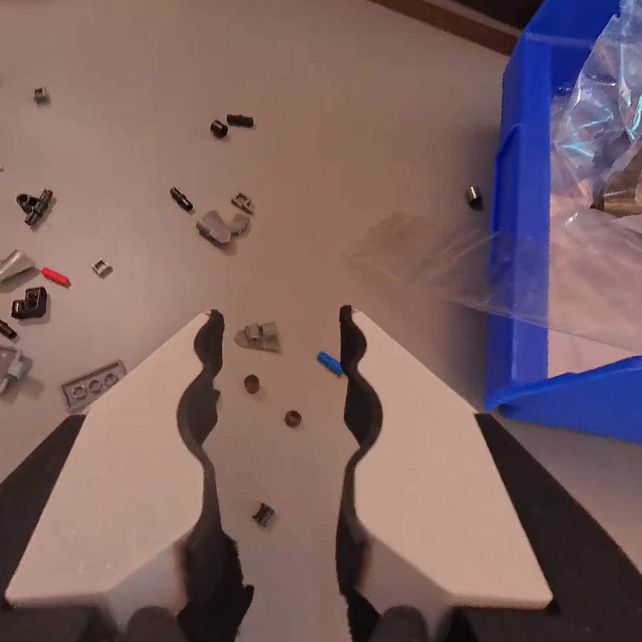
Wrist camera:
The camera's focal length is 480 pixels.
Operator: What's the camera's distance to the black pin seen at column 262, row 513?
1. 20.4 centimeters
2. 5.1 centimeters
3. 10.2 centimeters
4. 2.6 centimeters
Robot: 1.
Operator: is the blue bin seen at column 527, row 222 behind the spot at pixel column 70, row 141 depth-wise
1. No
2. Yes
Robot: 1.
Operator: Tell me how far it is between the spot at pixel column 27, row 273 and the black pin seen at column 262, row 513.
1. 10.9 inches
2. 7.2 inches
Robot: 2.
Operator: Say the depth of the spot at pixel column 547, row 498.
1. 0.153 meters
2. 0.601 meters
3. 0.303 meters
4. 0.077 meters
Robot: 4.
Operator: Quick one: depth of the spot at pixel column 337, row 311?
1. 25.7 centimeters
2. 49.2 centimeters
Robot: 1.
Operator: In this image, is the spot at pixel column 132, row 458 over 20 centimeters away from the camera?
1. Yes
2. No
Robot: 2.
